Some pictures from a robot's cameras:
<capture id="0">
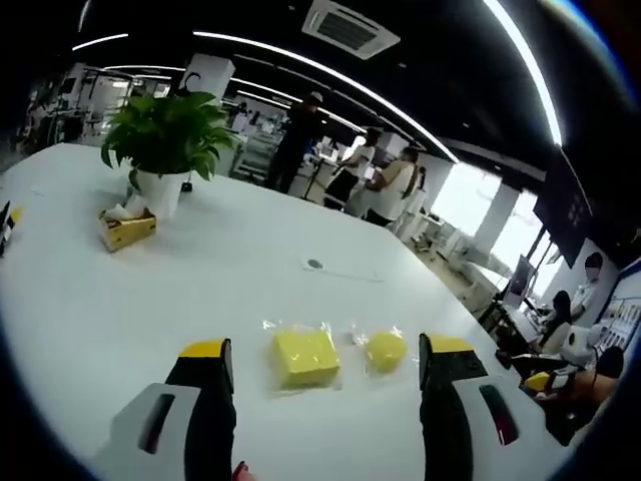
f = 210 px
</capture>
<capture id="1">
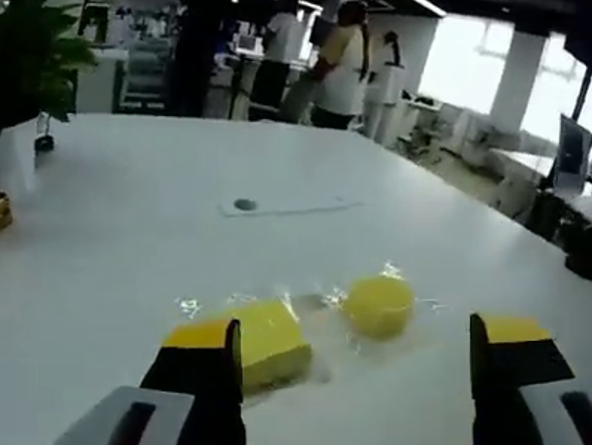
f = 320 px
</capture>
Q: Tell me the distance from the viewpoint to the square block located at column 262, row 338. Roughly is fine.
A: 28 cm
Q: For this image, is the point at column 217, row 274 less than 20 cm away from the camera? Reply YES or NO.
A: NO
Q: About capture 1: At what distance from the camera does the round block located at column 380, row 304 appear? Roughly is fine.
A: 35 cm
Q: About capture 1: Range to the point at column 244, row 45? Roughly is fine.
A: 307 cm
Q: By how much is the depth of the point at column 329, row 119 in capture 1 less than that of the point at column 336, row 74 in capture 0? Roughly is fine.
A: 110 cm
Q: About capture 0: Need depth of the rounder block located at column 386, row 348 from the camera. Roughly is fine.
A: 34 cm
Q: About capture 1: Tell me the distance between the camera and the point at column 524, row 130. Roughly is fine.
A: 378 cm
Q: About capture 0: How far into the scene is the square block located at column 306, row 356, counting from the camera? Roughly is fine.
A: 26 cm
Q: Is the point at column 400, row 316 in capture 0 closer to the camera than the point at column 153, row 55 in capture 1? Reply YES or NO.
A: YES
